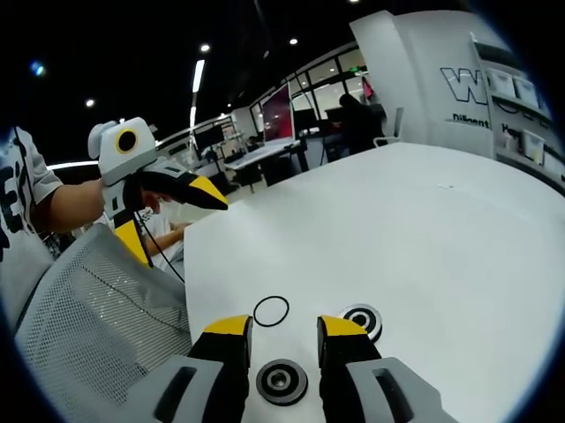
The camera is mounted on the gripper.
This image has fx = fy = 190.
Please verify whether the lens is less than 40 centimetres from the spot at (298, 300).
yes
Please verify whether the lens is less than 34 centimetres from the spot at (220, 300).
yes
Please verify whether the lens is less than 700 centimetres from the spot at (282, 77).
yes
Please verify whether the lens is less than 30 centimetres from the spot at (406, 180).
no
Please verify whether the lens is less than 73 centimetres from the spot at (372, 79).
no
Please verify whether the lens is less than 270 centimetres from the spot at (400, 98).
yes
